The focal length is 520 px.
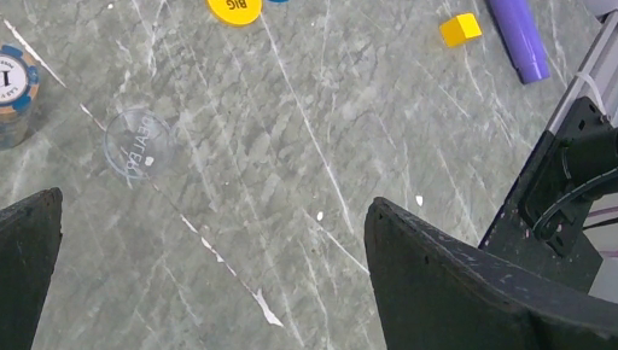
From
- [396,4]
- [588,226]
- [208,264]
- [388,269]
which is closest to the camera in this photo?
[388,269]

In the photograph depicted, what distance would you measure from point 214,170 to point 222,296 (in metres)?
0.090

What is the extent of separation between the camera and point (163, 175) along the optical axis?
1.176 ft

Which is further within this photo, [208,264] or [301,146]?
[301,146]

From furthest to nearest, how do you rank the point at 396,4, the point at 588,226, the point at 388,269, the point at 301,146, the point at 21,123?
the point at 588,226, the point at 396,4, the point at 301,146, the point at 21,123, the point at 388,269

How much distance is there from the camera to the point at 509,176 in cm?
55.3

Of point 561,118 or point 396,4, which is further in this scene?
point 561,118

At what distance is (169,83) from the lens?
37.7 cm

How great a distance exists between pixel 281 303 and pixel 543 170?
33.1 cm

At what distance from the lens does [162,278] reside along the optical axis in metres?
0.343

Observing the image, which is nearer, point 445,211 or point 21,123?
point 21,123

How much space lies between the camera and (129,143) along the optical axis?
0.350m

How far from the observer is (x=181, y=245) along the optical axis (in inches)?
13.97

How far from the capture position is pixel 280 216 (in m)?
0.402

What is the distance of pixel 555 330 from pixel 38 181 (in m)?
0.316

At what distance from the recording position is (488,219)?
0.521m

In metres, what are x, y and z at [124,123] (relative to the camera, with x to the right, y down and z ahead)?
(-0.129, -0.036, 0.350)

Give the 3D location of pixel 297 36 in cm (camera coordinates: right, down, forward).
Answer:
(-1.1, -12.1, 45.2)

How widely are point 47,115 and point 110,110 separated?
0.042 metres

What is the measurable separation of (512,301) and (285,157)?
33.9cm

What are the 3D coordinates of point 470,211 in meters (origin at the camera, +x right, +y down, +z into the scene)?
(0.146, 0.033, 0.511)

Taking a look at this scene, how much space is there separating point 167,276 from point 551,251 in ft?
1.274

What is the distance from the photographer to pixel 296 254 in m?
0.402
